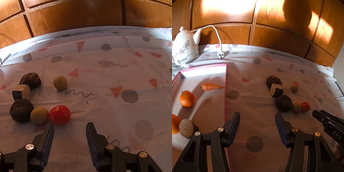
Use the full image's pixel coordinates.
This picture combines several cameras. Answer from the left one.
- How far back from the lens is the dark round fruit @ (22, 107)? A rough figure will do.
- The dark round fruit @ (22, 107) lies at roughly 17 cm from the camera.
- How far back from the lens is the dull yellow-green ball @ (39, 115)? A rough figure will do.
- The dull yellow-green ball @ (39, 115) lies at roughly 16 cm from the camera.
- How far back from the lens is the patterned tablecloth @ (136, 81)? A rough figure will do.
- The patterned tablecloth @ (136, 81) lies at roughly 19 cm from the camera.
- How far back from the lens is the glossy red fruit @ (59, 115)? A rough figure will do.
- The glossy red fruit @ (59, 115) lies at roughly 15 cm from the camera.
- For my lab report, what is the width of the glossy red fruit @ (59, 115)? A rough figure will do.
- In reality, the glossy red fruit @ (59, 115) is 3 cm wide.
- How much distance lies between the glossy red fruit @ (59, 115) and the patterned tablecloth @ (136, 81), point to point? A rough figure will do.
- The estimated distance from the patterned tablecloth @ (136, 81) to the glossy red fruit @ (59, 115) is 16 cm.
